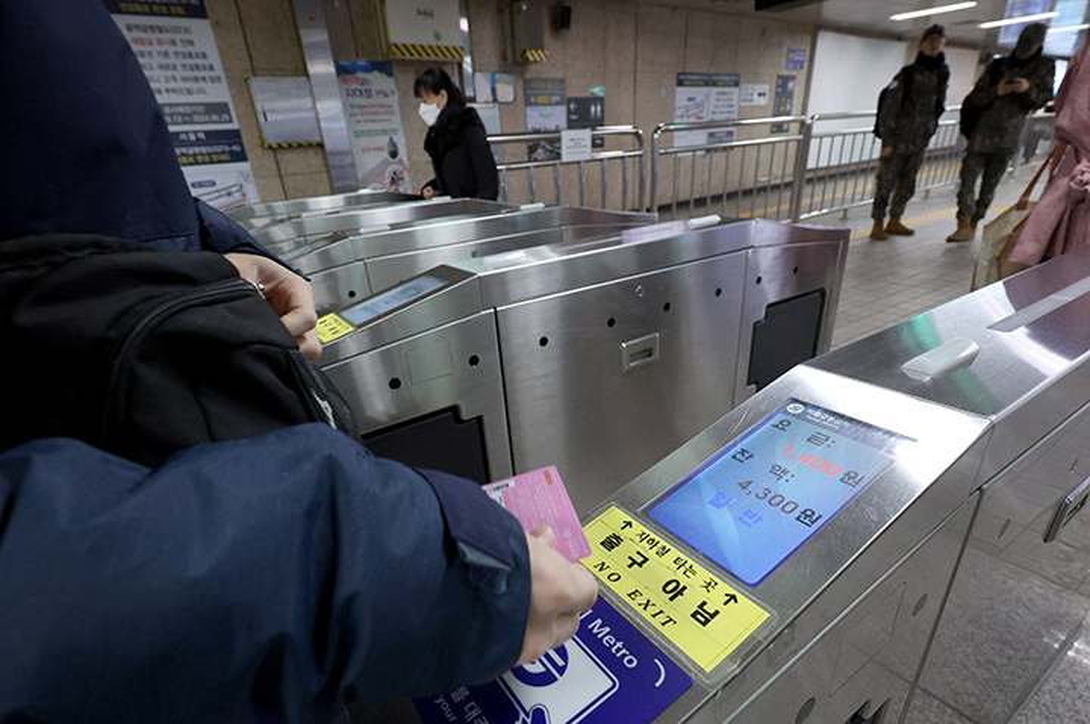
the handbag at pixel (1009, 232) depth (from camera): 132.5 centimetres
